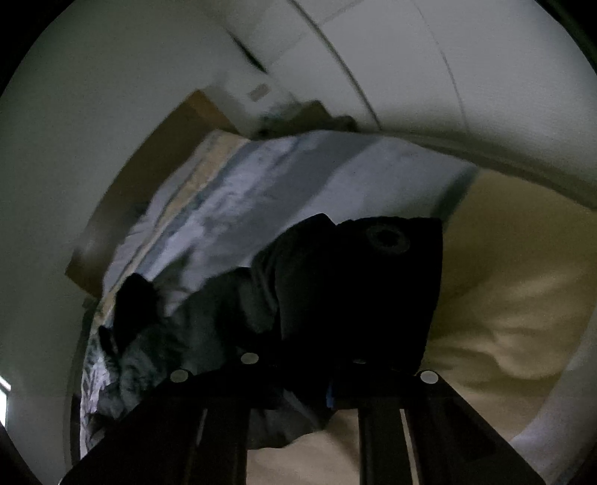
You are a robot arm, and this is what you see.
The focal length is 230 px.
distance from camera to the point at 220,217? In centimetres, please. 54.9 cm
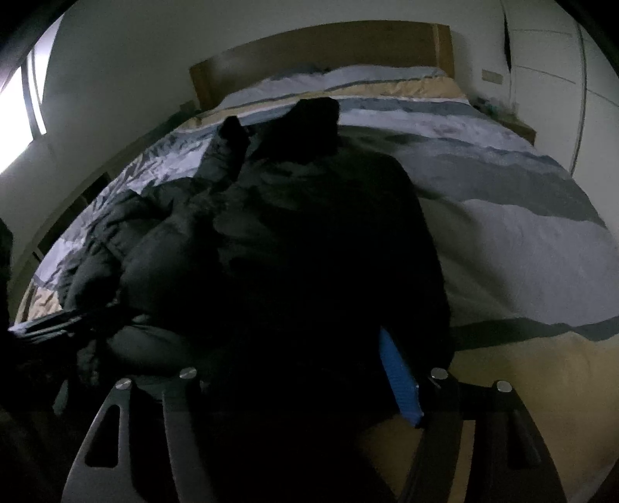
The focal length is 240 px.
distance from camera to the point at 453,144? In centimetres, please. 39.1 cm
